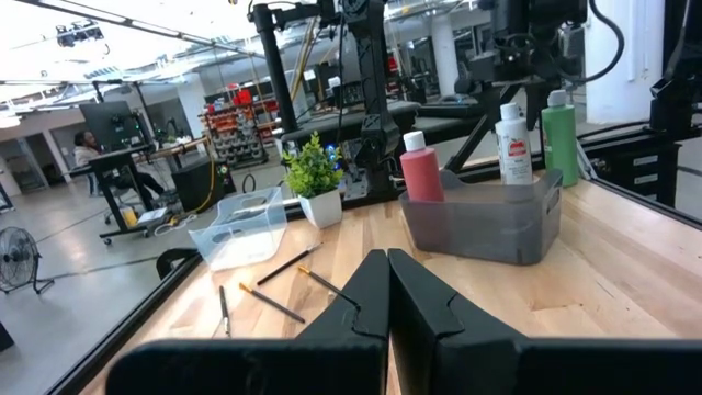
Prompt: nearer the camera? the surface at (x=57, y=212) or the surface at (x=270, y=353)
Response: The surface at (x=270, y=353)

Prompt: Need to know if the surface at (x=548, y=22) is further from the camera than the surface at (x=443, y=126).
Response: No

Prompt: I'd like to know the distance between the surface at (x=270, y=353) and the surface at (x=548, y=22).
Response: 25.2 in

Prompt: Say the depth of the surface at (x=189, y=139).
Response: 181.9 in

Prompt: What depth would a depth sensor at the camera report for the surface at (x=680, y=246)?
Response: 15.5 in

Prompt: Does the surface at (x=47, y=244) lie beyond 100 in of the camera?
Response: Yes

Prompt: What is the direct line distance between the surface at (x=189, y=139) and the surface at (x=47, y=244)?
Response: 81.9 in

